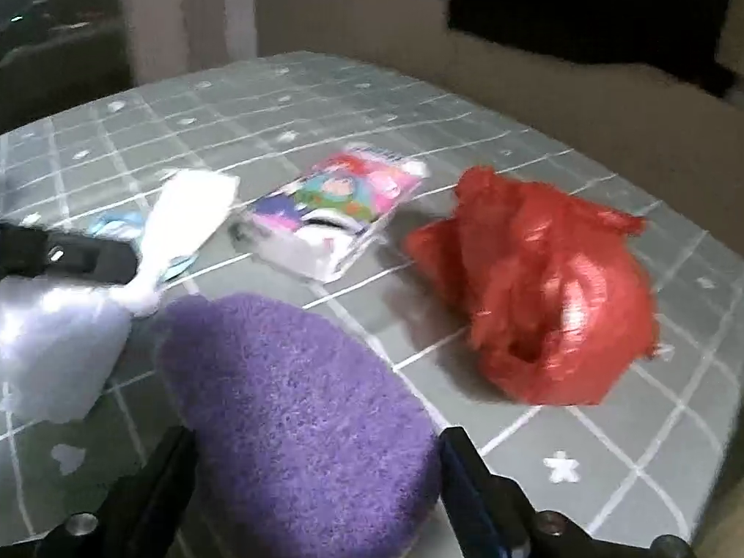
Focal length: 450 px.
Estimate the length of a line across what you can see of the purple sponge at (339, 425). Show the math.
True size ≈ 5.9 cm
Edge pixels: (198, 470), (416, 401)
Apparent size = √((416 − 198)² + (470 − 401)²) = 229 px
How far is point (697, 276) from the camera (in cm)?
21.8
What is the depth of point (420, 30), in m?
0.449
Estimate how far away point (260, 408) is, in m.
0.113
